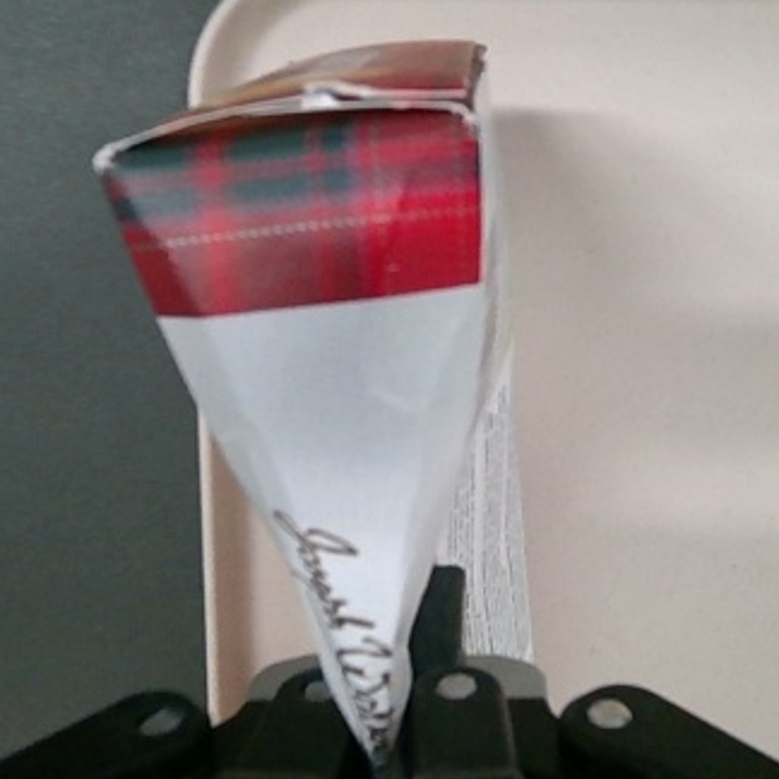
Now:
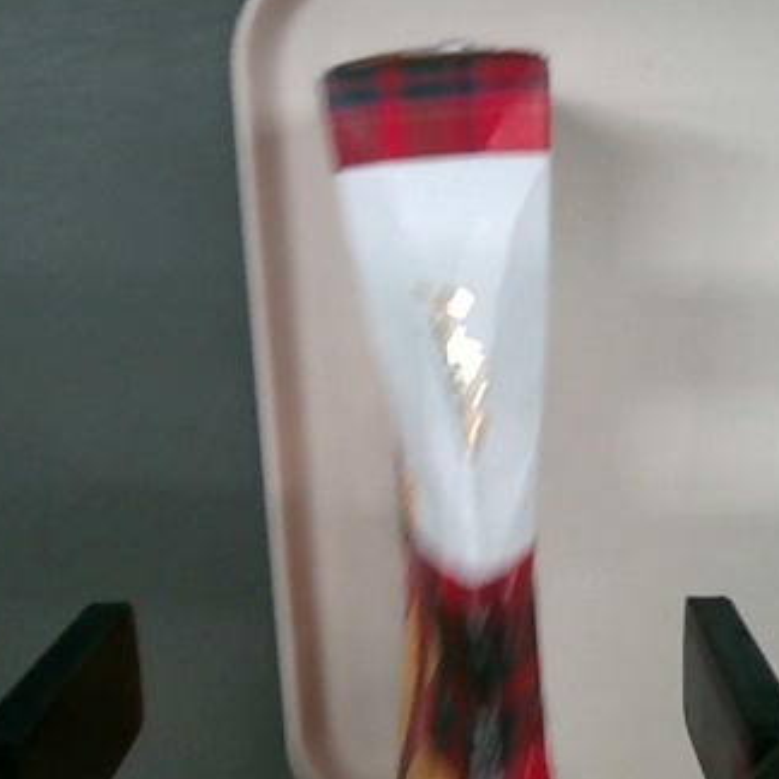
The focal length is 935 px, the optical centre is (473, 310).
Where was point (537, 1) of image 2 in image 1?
[532, 36]
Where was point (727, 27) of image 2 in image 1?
[739, 76]
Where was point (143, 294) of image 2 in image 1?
[77, 337]
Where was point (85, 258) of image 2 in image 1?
[14, 294]
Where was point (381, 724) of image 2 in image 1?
out of view
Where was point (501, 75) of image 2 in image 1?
moved
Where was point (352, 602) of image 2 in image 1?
hidden
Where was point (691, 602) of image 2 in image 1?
on the gripper
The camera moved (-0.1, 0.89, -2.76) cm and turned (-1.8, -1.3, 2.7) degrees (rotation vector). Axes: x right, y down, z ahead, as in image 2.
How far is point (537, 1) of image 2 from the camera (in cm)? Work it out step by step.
In image 1: (532, 36)
Lens distortion: small
Corrected for the turn = (532, 36) rotated by (1.8, 1.3, -2.7) degrees = (540, 0)
Shift in x = 540 - 537 = 3 px, too small to triangulate
Depth ≈ 26.6 cm
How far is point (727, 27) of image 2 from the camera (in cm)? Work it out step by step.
In image 1: (739, 76)
Lens distortion: small
Corrected for the turn = (739, 76) rotated by (1.8, 1.3, -2.7) degrees = (752, 30)
Shift in x = 752 - 727 = 25 px
Pixels from centre = 752 - 473 = 279 px
Depth = (focal length * move right - pixels from centre * move ahead) / shift = (935 * (-0.1) - 279 * (-2.76)) / 25 = (-93.5 - (-770.04)) / 25 = 676.54 / 25 = 27.1 cm
